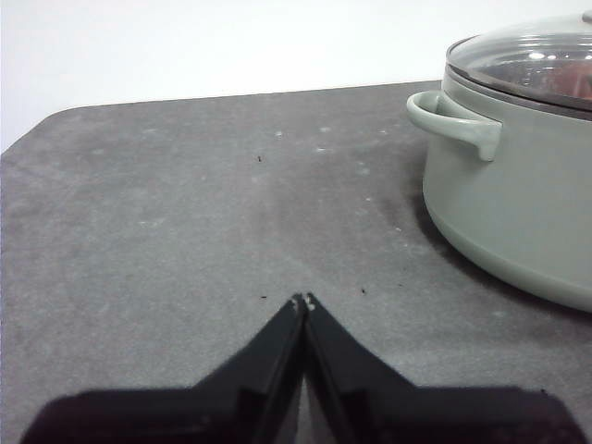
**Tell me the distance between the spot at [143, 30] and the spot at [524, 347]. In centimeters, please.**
68.2

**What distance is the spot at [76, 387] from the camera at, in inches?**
9.8

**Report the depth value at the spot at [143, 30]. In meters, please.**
0.670

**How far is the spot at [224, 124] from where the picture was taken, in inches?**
24.4

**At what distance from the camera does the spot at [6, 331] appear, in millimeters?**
289

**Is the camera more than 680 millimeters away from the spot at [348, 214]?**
no

